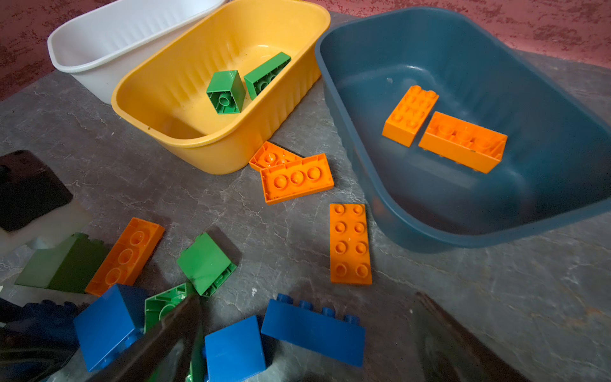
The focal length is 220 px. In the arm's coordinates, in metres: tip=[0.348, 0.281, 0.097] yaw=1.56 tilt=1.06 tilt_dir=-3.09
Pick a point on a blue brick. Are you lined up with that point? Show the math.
Blue brick: at (332, 337)
Going straight down, the gripper lands at: (309, 317)
Error right in the image ≈ 0.014 m
Error up in the image ≈ -0.010 m
Image right, in the arm's axes = (cos(yaw), sin(yaw)) = (cos(1.56), sin(1.56)) = (0.011, 1.000)
Image up, in the arm's axes = (-sin(yaw), cos(yaw)) = (-1.000, 0.011)
Move = error right × image right + error up × image up = 0.014 × (0.011, 1.000) + (-0.010) × (-1.000, 0.011) = (0.010, 0.014) m
New position = tip + move = (0.348, 0.281) + (0.010, 0.014) = (0.358, 0.295) m
Distance to move = √(0.010² + 0.014²) = 0.017 m
Lined up (within 0.02 m)? 0.017 < 0.02, so yes
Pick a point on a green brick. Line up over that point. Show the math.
Green brick: at (207, 267)
Going straight down, the gripper lands at: (309, 317)
Error right in the image ≈ -0.084 m
Error up in the image ≈ 0.036 m
Image right, in the arm's axes = (cos(yaw), sin(yaw)) = (cos(1.56), sin(1.56)) = (0.011, 1.000)
Image up, in the arm's axes = (-sin(yaw), cos(yaw)) = (-1.000, 0.011)
Move = error right × image right + error up × image up = -0.084 × (0.011, 1.000) + 0.036 × (-1.000, 0.011) = (-0.037, -0.084) m
New position = tip + move = (0.348, 0.281) + (-0.037, -0.084) = (0.311, 0.197) m
Distance to move = √((-0.037)² + (-0.084)²) = 0.092 m
Lined up before moving (within 0.02 m)? 0.092 ≥ 0.02, so no
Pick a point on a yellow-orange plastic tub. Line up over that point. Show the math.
Yellow-orange plastic tub: at (160, 98)
Going straight down, the gripper lands at: (309, 317)
Error right in the image ≈ -0.178 m
Error up in the image ≈ 0.224 m
Image right, in the arm's axes = (cos(yaw), sin(yaw)) = (cos(1.56), sin(1.56)) = (0.011, 1.000)
Image up, in the arm's axes = (-sin(yaw), cos(yaw)) = (-1.000, 0.011)
Move = error right × image right + error up × image up = -0.178 × (0.011, 1.000) + 0.224 × (-1.000, 0.011) = (-0.226, -0.176) m
New position = tip + move = (0.348, 0.281) + (-0.226, -0.176) = (0.122, 0.105) m
Distance to move = √((-0.226)² + (-0.176)²) = 0.286 m
Lined up before moving (within 0.02 m)? 0.286 ≥ 0.02, so no
